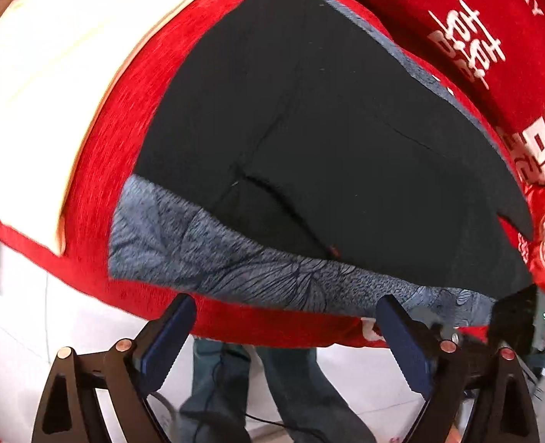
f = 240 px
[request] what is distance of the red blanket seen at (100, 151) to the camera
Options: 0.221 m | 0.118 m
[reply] 0.118 m
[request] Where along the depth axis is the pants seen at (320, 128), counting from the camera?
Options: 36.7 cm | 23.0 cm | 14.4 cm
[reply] 14.4 cm
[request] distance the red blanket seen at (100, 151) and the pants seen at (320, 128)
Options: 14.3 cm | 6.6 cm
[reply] 14.3 cm
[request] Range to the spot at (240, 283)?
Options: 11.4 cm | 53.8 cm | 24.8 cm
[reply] 11.4 cm
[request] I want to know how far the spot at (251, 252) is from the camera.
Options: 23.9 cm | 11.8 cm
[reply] 11.8 cm
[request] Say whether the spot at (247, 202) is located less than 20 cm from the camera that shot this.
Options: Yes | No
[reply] Yes
